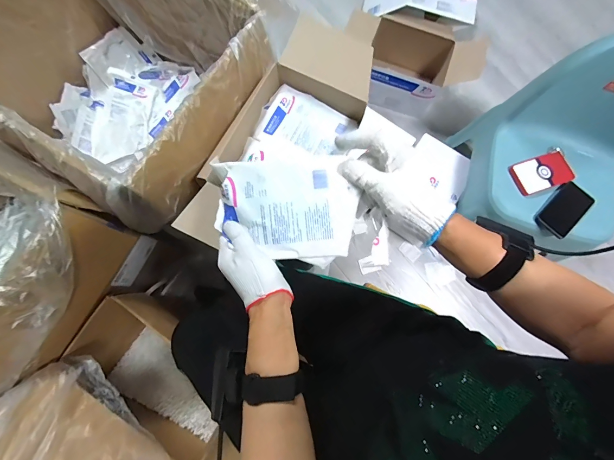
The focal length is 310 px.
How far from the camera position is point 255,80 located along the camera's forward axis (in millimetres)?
628

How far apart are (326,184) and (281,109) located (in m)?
0.32

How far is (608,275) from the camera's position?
1.06 m

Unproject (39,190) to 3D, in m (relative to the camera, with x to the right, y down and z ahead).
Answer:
(-0.444, -0.066, 0.515)

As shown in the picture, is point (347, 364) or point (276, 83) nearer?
point (347, 364)

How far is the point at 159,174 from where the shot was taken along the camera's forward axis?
1.750 feet

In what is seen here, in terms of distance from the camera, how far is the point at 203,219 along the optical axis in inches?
20.12

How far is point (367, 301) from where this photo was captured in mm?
536

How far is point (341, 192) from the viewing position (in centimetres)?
38.2

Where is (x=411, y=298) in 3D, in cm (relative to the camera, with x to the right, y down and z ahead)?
(36.1, 23.5, 107.1)

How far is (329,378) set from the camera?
1.626ft

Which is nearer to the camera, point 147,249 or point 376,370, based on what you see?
point 376,370

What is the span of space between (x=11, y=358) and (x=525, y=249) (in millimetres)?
775

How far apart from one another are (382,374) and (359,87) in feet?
1.65

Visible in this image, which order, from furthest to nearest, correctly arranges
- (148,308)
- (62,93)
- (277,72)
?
(62,93)
(148,308)
(277,72)

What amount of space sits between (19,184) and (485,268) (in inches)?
27.55

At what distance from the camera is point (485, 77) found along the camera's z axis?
126.9 cm

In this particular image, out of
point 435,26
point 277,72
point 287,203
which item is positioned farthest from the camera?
point 435,26

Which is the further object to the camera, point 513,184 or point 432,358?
point 513,184

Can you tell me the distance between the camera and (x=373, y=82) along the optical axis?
1115mm

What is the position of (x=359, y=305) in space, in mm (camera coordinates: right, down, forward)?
(91, 131, 536)

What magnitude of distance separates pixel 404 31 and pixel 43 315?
128.8 centimetres

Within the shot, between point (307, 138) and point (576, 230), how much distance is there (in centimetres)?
94.7
